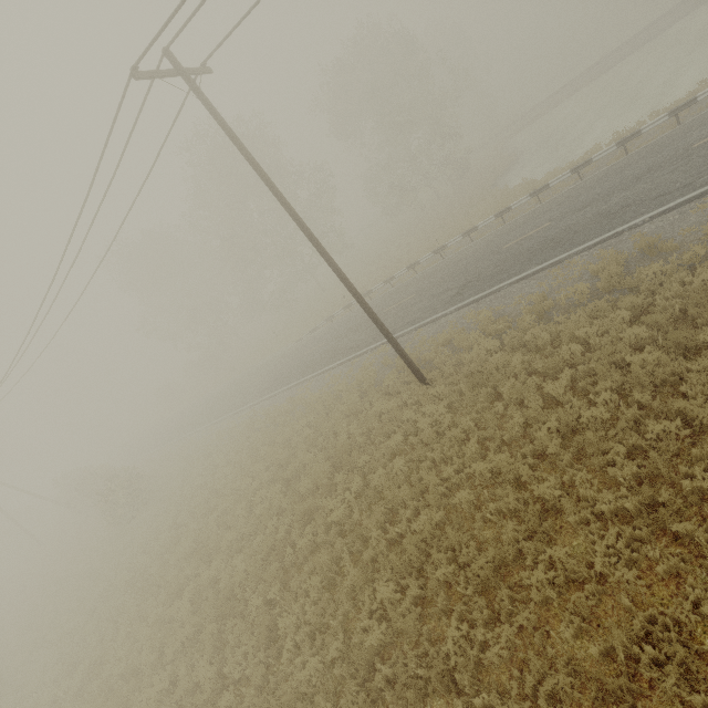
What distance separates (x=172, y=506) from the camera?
19.3 meters

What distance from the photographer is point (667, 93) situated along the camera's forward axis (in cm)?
2192

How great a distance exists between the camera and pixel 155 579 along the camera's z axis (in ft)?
47.8

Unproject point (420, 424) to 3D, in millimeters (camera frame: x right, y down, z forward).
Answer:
(2103, 2208, 11125)

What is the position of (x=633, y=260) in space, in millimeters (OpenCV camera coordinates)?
(8852, -2962, 11219)

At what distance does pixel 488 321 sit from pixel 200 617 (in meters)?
13.5

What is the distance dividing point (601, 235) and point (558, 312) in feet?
13.8

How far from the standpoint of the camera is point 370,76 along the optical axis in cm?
3138

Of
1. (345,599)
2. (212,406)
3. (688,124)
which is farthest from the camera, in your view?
(212,406)

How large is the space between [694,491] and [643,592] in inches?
74.4

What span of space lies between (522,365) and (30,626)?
2792cm

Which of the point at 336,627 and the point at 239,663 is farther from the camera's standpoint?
the point at 239,663

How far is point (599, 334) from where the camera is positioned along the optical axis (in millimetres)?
9695

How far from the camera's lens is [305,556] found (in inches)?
415

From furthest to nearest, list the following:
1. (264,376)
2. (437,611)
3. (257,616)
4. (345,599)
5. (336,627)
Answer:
1. (264,376)
2. (257,616)
3. (345,599)
4. (336,627)
5. (437,611)

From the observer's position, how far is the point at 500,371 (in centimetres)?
1109

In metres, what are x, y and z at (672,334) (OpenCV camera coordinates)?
(7.11, -0.43, 7.91)

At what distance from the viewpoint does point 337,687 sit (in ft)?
23.8

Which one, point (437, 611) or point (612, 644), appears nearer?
point (612, 644)

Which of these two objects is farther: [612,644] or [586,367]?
[586,367]
